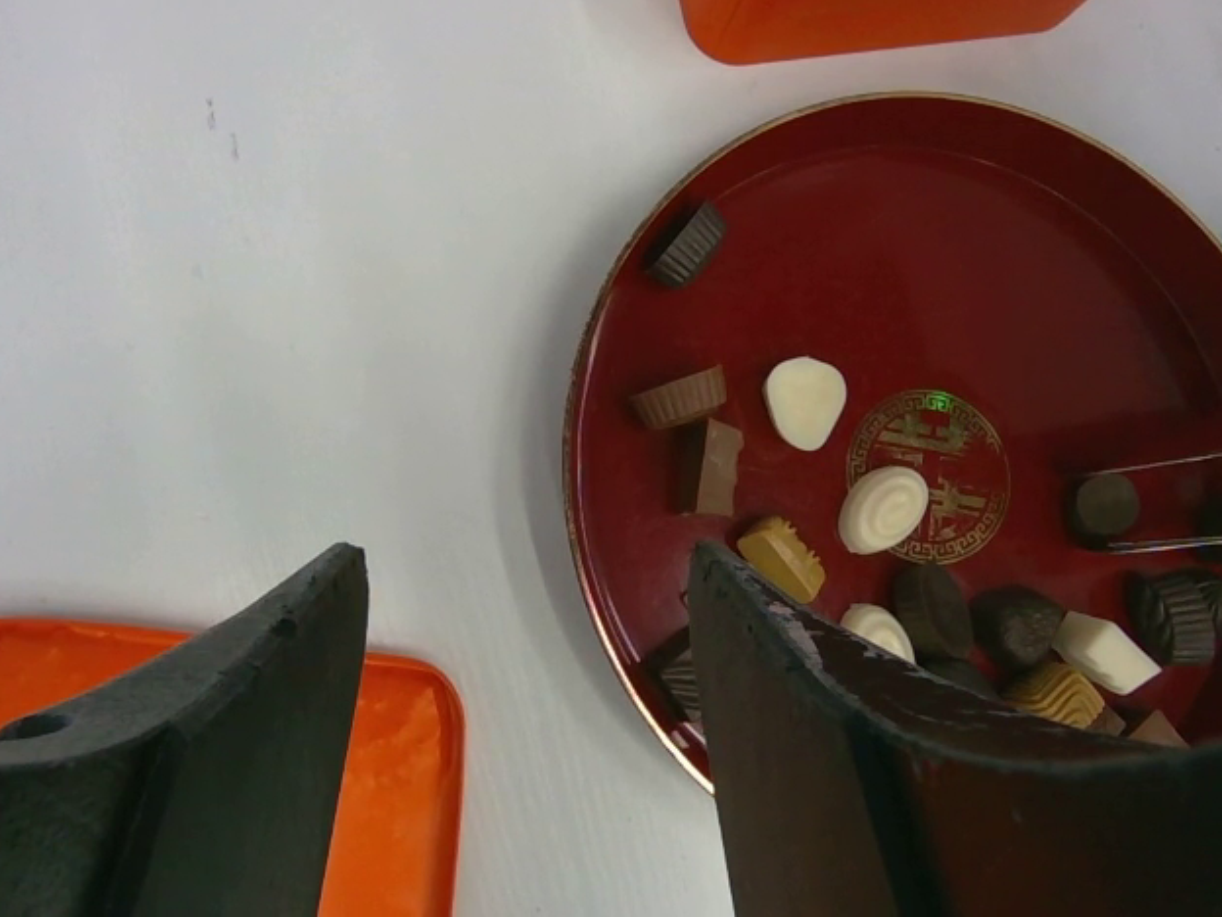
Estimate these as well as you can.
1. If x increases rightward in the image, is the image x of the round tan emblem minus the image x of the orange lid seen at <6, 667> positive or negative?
positive
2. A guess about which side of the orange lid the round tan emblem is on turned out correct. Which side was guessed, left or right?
right
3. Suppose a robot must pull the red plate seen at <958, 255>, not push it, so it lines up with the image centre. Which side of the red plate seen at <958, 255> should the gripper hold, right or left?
left
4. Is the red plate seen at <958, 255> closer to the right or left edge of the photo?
right
